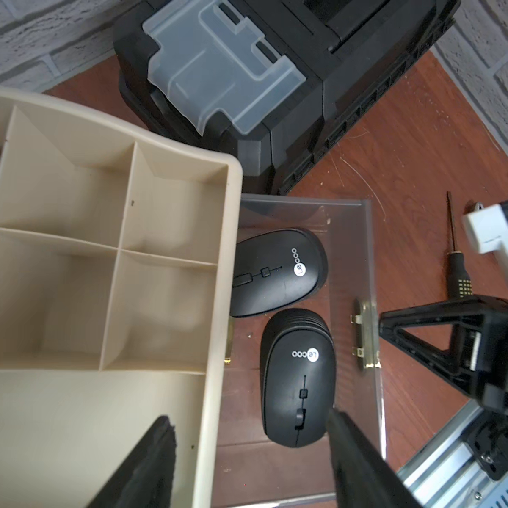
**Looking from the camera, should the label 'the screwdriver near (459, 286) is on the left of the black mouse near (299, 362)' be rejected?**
yes

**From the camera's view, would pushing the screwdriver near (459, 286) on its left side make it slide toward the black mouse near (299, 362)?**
no

